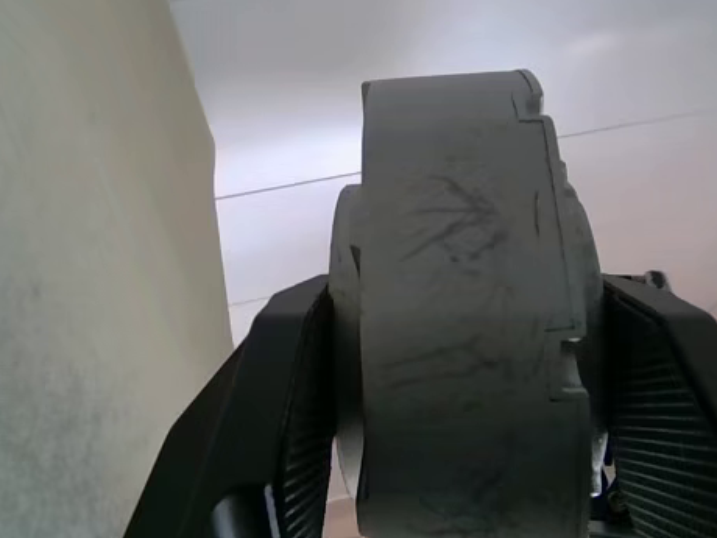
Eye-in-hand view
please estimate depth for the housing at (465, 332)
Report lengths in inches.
3.1 in
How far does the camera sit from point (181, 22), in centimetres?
72.8 cm
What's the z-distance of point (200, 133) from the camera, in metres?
0.799 m
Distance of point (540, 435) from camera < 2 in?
No
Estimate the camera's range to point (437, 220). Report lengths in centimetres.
8.7 cm
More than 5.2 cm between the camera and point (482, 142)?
Yes
